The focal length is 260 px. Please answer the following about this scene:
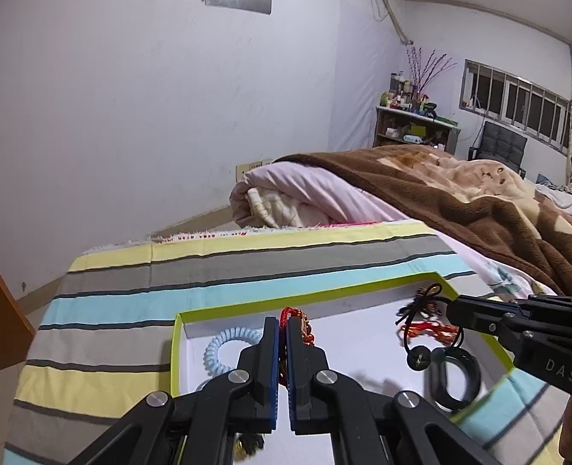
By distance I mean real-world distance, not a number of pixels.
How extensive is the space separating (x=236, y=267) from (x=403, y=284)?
194 mm

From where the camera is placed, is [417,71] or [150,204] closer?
[150,204]

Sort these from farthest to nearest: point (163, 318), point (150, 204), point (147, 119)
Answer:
point (150, 204)
point (147, 119)
point (163, 318)

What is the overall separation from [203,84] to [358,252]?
3.646 feet

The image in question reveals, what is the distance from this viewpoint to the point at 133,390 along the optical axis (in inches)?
6.27

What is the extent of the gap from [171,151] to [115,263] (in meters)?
0.938

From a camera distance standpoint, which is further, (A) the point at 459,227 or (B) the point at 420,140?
(B) the point at 420,140

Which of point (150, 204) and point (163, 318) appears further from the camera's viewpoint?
point (150, 204)

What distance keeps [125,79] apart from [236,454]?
3.916ft

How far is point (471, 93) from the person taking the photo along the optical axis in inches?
70.66

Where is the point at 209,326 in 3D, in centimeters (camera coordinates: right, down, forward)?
(-6.8, 8.2, 21.3)

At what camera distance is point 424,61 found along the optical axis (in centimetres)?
193.3

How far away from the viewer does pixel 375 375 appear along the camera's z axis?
0.189 metres

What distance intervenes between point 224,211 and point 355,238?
44.99 inches

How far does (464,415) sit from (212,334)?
8.97 inches

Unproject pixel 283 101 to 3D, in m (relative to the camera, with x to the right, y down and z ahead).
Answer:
(-0.011, -0.774, 1.408)

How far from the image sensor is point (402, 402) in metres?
0.058

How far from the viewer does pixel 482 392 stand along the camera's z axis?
0.158 metres

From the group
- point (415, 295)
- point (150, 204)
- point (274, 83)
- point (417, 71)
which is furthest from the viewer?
point (417, 71)

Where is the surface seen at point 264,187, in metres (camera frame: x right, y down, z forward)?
(-0.055, -0.113, 0.657)

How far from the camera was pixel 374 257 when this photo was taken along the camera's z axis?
34.3 centimetres

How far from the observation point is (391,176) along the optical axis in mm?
688

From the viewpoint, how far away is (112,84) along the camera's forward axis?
0.757 m
